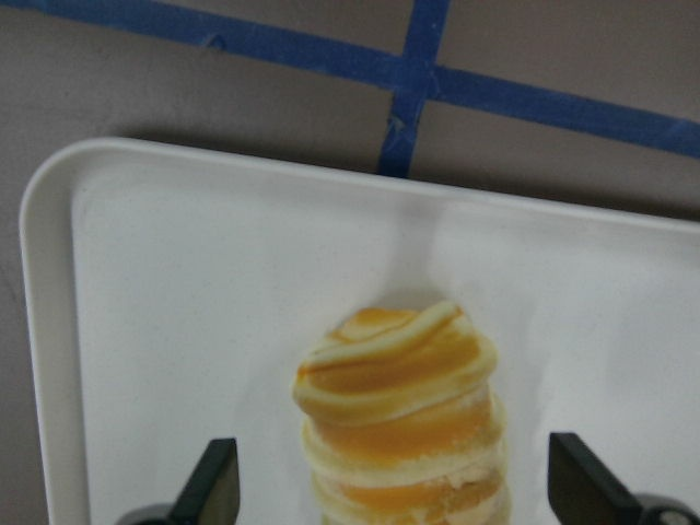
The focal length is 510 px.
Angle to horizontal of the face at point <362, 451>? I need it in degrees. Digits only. 18
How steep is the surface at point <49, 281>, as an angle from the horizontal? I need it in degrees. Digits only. 57
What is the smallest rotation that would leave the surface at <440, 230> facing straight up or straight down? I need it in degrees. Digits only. 1
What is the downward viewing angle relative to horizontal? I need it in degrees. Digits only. 69
